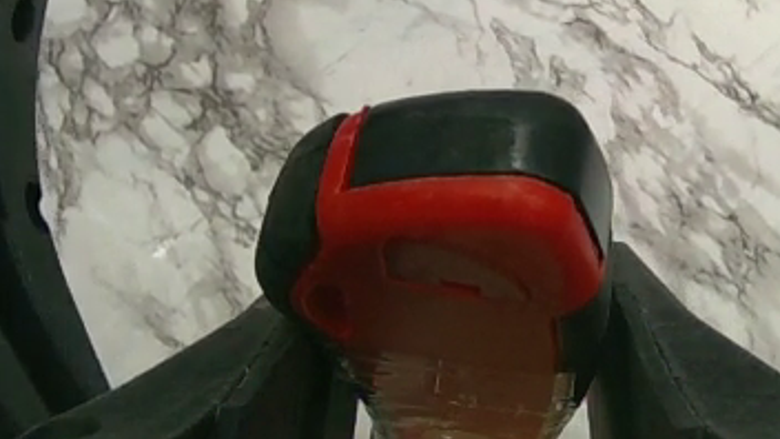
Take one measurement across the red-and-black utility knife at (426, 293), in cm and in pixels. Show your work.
Actual span ≈ 3.5 cm
Opposite edges: (267, 293), (608, 293)
Span in the image = 608 − 267 = 341 px
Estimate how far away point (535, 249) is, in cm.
7.8
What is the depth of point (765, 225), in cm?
47.7
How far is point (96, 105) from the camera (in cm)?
45.3
